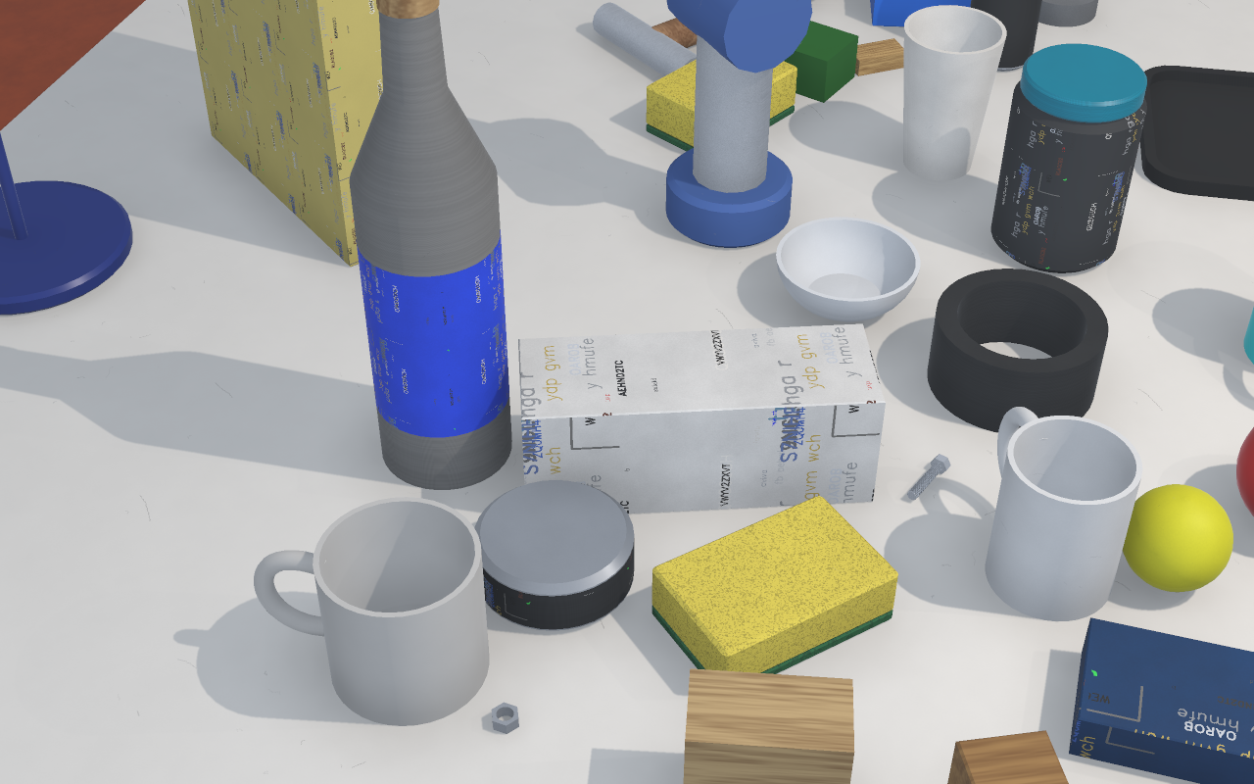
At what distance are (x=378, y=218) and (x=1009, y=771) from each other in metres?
0.404

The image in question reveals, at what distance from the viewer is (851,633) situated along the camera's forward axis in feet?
2.932

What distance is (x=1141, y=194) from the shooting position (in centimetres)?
121.3

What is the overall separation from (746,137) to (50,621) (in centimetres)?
52.3

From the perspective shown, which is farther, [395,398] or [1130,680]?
[395,398]

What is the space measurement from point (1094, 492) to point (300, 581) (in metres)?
0.427

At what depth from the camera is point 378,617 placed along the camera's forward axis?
2.633ft

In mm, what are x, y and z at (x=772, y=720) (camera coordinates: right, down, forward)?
(65, 148, 777)

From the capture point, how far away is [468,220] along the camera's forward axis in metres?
0.874

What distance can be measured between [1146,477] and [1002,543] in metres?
0.140

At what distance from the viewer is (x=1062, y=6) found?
1387mm

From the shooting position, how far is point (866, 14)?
1414 millimetres

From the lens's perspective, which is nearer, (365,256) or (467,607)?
(467,607)

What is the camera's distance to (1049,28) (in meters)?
1.396

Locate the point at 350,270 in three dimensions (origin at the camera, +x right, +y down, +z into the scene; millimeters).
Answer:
(-183, -80, 1142)

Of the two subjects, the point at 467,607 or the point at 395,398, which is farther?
the point at 395,398

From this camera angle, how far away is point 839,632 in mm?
886
